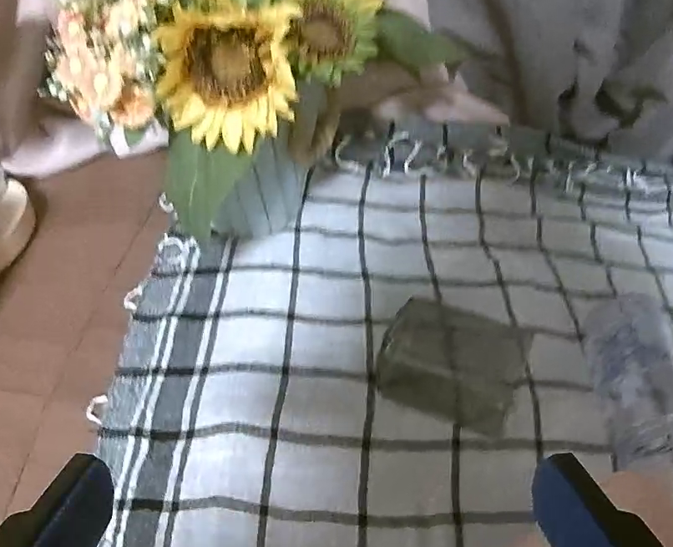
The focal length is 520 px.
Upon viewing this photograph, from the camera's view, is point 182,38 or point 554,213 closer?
point 182,38

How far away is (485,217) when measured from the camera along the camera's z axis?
0.502 metres

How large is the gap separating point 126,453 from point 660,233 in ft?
1.858

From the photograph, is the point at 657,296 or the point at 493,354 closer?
the point at 493,354

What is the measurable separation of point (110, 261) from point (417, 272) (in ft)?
0.935

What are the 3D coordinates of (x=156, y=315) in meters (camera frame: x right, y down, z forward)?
(-0.147, 0.033, 0.402)

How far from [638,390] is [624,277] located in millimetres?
193

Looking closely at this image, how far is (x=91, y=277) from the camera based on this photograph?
0.440m

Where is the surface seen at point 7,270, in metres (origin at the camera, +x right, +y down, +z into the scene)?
(-0.337, -0.009, 0.448)

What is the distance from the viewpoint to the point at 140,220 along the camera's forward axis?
50.2 cm

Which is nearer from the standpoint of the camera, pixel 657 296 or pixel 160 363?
pixel 160 363

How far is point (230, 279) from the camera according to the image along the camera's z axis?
431 millimetres

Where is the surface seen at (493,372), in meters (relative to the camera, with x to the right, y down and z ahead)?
(0.097, 0.059, 0.300)

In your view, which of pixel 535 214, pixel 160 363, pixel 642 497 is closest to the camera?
pixel 642 497

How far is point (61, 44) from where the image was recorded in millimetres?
276

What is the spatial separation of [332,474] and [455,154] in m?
0.379

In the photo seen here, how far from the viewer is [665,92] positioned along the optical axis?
43.0 cm

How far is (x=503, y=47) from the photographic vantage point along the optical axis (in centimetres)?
51.5

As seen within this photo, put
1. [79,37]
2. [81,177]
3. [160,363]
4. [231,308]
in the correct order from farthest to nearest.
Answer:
[81,177], [231,308], [160,363], [79,37]

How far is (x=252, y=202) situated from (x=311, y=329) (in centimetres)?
12.7

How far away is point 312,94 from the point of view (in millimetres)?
388

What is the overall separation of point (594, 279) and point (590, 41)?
0.252 meters

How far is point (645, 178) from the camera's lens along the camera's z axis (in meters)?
0.535
